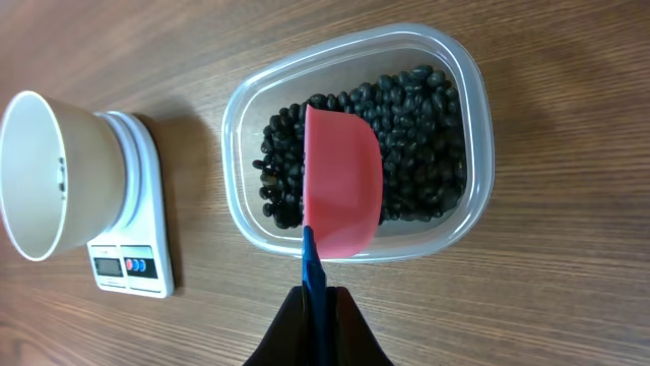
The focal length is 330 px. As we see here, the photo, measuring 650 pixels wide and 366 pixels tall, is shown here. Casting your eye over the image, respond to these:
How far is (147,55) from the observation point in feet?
1.271

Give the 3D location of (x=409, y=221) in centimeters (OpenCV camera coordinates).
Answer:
(5.5, 2.4, 20.4)

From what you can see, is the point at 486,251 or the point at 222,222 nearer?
the point at 486,251

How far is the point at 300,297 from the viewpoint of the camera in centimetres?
8.3

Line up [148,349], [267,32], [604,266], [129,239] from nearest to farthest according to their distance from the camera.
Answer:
[604,266], [267,32], [129,239], [148,349]

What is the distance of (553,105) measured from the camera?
19.0 cm

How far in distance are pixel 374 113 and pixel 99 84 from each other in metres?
0.421

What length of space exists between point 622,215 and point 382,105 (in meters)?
0.144

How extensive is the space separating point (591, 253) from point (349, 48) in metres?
0.177

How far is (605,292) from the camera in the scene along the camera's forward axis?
0.181 meters

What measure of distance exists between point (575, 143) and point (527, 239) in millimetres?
61

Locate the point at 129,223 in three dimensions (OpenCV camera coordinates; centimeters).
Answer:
(-21.8, 4.6, 37.1)

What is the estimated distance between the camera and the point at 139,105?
0.400 metres

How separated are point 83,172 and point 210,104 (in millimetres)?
131

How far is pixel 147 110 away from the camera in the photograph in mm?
392

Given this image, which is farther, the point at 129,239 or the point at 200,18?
the point at 129,239

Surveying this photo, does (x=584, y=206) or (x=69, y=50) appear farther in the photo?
(x=69, y=50)

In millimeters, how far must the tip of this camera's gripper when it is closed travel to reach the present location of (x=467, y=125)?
103

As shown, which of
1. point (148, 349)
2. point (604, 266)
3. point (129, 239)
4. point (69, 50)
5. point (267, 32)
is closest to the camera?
point (604, 266)

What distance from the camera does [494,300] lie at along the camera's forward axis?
0.210m

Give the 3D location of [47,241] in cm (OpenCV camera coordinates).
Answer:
(-30.2, 6.5, 35.8)

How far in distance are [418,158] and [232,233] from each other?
20.7cm

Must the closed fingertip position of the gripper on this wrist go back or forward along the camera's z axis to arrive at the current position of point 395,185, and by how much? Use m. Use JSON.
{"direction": "forward", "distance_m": 0.114}

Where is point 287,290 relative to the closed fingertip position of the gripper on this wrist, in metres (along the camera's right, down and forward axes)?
(-0.030, 0.062, 0.200)

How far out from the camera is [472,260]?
0.215m

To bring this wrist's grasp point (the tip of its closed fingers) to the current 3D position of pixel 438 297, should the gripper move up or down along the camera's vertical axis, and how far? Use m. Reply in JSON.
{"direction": "down", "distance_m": 0.045}

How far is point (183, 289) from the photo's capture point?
1.216 feet
